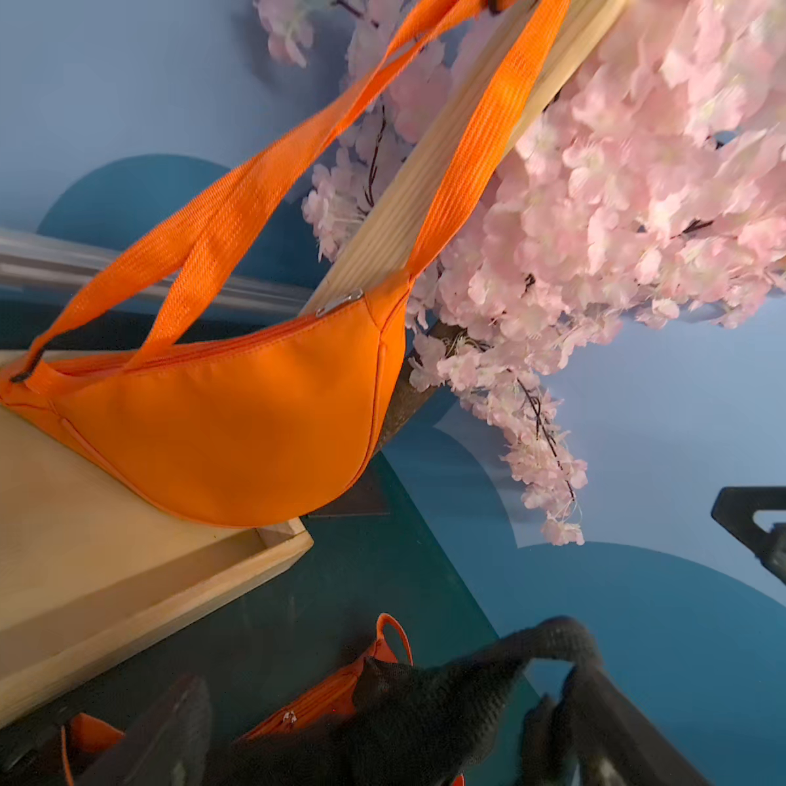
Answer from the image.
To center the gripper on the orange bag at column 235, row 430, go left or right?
left
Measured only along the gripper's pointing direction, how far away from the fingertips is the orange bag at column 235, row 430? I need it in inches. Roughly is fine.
9
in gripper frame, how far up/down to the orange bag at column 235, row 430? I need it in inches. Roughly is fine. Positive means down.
3
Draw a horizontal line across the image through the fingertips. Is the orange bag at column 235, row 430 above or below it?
above
